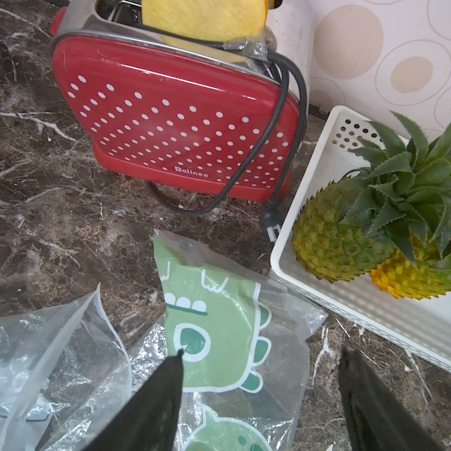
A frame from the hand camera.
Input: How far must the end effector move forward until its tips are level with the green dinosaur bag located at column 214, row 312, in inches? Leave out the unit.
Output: 5.0
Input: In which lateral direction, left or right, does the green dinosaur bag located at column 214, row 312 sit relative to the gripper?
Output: left
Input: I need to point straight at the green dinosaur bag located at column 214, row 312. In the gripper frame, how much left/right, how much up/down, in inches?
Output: left by 1.9, down by 3.9
